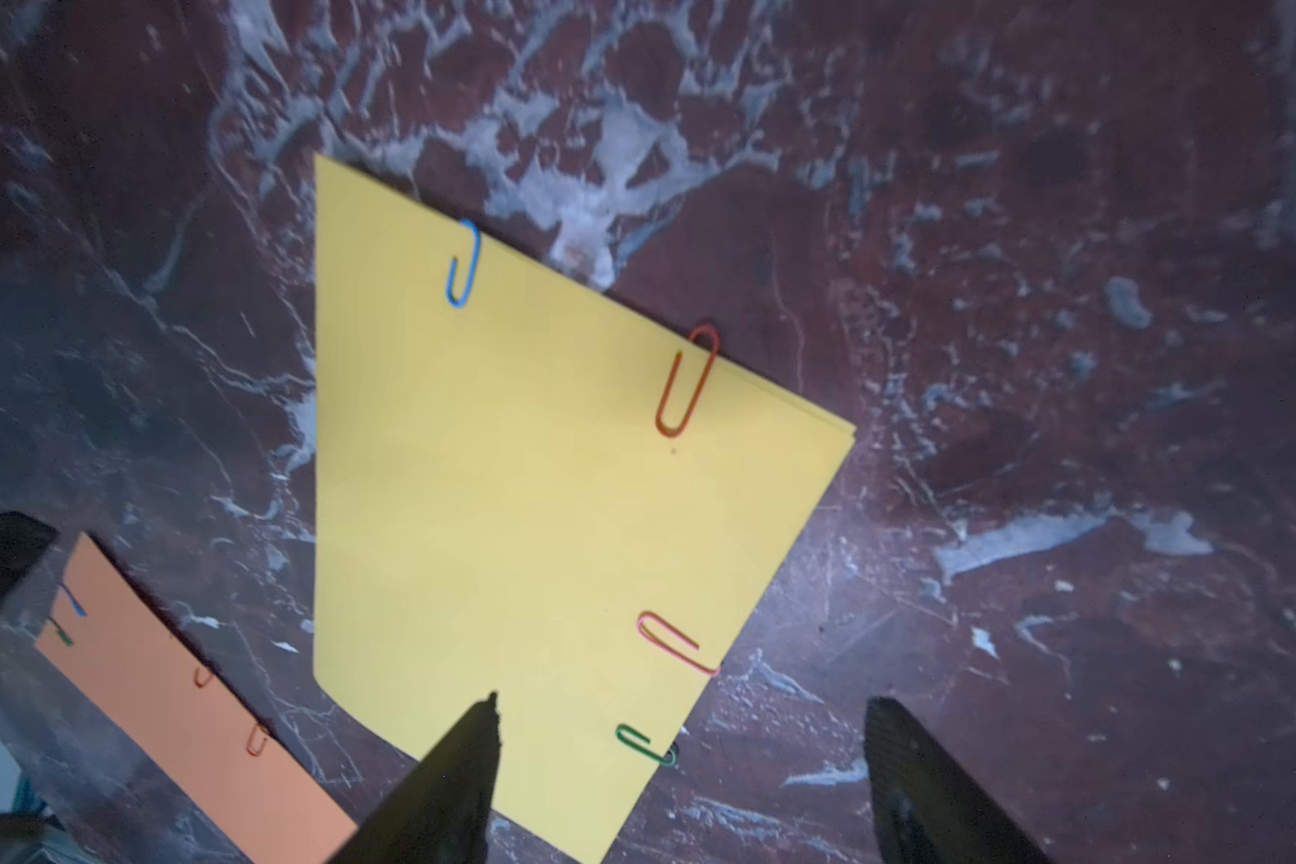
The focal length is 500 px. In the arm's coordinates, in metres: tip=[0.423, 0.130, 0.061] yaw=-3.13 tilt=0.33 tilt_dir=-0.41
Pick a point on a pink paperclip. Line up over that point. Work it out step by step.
Pink paperclip: pixel (678, 642)
Where the gripper would land: (734, 579)
Gap right in the image ≈ -0.016 m
Gap up in the image ≈ -0.026 m
Image right, in the arm's axes = (cos(yaw), sin(yaw)) = (cos(-3.13), sin(-3.13)) = (-1.000, -0.012)
Image up, in the arm's axes = (-sin(yaw), cos(yaw)) = (0.012, -1.000)
Move = gap right × image right + gap up × image up = -0.016 × (-1.000, -0.012) + (-0.026) × (0.012, -1.000) = (0.016, 0.026) m
New position = tip + move = (0.423, 0.130) + (0.016, 0.026) = (0.439, 0.156) m
Distance to move = √(0.016² + 0.026²) = 0.031 m
Lined up to begin with (within 0.02 m)? 0.031 ≥ 0.02, so no
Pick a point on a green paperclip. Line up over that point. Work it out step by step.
Green paperclip: pixel (641, 741)
Where the gripper would land: (734, 579)
Gap right in the image ≈ -0.031 m
Gap up in the image ≈ -0.071 m
Image right, in the arm's axes = (cos(yaw), sin(yaw)) = (cos(-3.13), sin(-3.13)) = (-1.000, -0.012)
Image up, in the arm's axes = (-sin(yaw), cos(yaw)) = (0.012, -1.000)
Move = gap right × image right + gap up × image up = -0.031 × (-1.000, -0.012) + (-0.071) × (0.012, -1.000) = (0.030, 0.071) m
New position = tip + move = (0.423, 0.130) + (0.030, 0.071) = (0.453, 0.201) m
Distance to move = √(0.030² + 0.071²) = 0.077 m
Lined up to begin with (within 0.02 m)? 0.077 ≥ 0.02, so no
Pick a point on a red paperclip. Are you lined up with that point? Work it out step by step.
Red paperclip: pixel (689, 380)
Where the gripper would land: (734, 579)
Gap right in the image ≈ -0.013 m
Gap up in the image ≈ 0.052 m
Image right, in the arm's axes = (cos(yaw), sin(yaw)) = (cos(-3.13), sin(-3.13)) = (-1.000, -0.012)
Image up, in the arm's axes = (-sin(yaw), cos(yaw)) = (0.012, -1.000)
Move = gap right × image right + gap up × image up = -0.013 × (-1.000, -0.012) + 0.052 × (0.012, -1.000) = (0.014, -0.052) m
New position = tip + move = (0.423, 0.130) + (0.014, -0.052) = (0.437, 0.078) m
Distance to move = √(0.014² + (-0.052)²) = 0.054 m
Lined up (within 0.02 m)? 0.054 ≥ 0.02, so no
